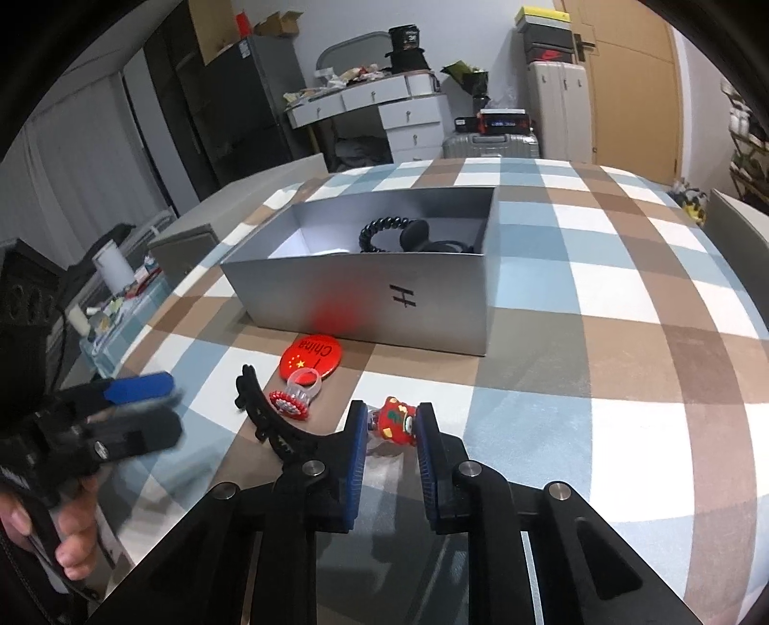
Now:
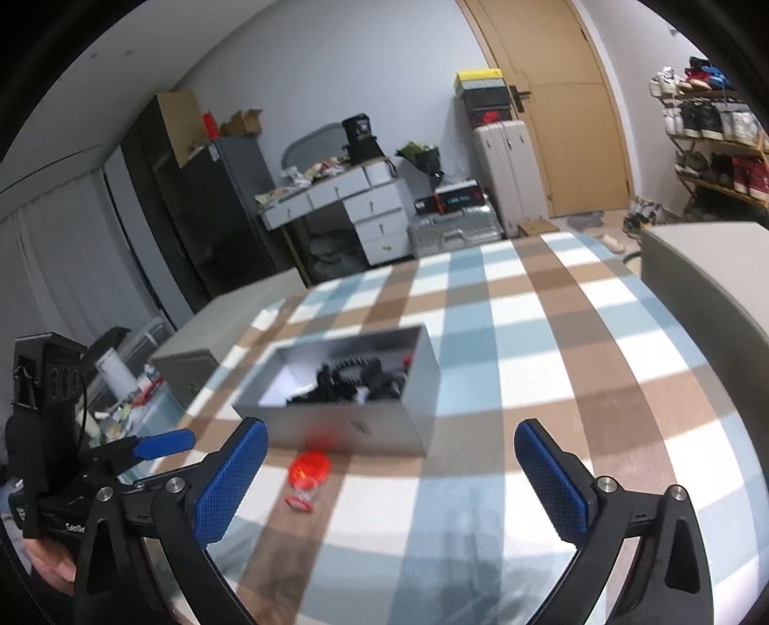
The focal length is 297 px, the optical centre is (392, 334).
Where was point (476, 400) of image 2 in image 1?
[547, 298]
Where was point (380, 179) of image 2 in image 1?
[421, 90]
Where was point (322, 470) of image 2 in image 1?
[330, 360]
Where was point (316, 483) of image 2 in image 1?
[319, 378]
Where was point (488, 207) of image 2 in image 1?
[533, 139]
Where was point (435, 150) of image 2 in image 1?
[485, 74]
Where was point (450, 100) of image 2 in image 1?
[509, 32]
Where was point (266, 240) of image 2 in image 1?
[289, 138]
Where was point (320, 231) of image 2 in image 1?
[348, 136]
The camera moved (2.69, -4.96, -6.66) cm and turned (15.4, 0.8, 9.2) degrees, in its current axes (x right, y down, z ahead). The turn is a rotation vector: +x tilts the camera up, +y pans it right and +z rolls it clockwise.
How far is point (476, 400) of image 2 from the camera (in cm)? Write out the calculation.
In image 1: (547, 298)
Lens distortion: too large to triangulate
Depth ≈ 25.0 cm
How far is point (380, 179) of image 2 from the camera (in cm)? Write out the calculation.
In image 1: (421, 90)
Lens distortion: too large to triangulate
Depth ≈ 158.0 cm
